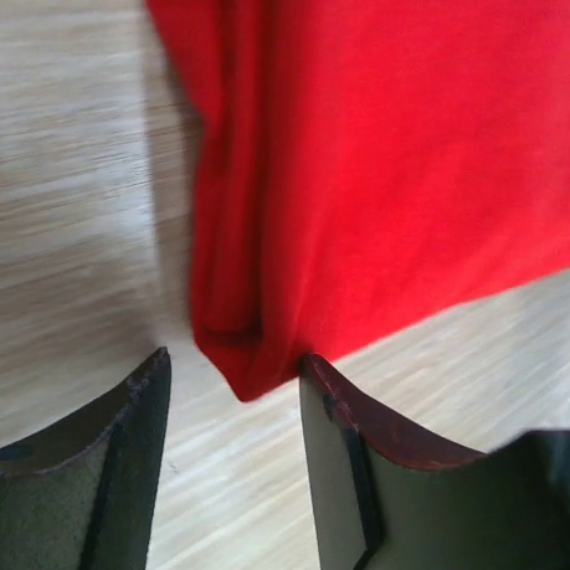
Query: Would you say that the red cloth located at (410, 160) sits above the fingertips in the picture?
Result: yes
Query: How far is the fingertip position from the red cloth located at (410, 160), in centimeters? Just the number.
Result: 9.1
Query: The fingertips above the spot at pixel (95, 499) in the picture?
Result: yes
